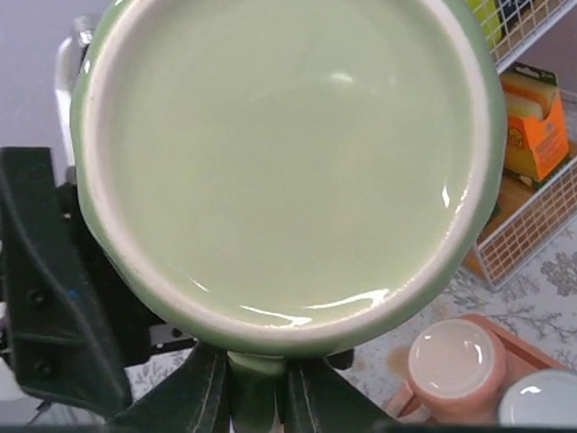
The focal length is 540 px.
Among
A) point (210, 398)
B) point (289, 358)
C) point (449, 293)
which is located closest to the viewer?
point (210, 398)

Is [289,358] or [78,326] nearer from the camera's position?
[289,358]

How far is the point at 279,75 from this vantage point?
0.314 feet

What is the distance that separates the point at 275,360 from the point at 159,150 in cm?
4.7

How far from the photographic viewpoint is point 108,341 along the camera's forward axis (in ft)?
0.58

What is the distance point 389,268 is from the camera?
98 mm

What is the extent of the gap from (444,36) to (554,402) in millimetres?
375

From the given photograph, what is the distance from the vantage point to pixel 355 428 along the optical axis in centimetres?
7.4

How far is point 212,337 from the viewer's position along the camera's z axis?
10.0 centimetres

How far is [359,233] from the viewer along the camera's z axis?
0.321 ft

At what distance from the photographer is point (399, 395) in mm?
475

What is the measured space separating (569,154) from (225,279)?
1.948ft

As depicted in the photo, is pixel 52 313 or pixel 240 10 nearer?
pixel 240 10

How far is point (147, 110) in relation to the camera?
0.10 m

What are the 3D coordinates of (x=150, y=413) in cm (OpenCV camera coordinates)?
(-2.2, 3.1, 8.0)

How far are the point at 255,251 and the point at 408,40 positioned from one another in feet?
0.15

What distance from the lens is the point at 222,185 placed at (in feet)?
0.32

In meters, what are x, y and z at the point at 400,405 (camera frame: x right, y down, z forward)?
(0.103, 0.174, 0.483)

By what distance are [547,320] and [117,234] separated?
0.53m

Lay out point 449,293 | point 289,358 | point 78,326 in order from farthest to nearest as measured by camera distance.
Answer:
point 449,293 > point 78,326 > point 289,358

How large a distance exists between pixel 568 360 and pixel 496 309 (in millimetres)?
87

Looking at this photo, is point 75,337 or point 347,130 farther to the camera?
point 75,337

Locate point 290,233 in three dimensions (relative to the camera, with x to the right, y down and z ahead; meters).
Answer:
(0.000, 0.003, 0.098)
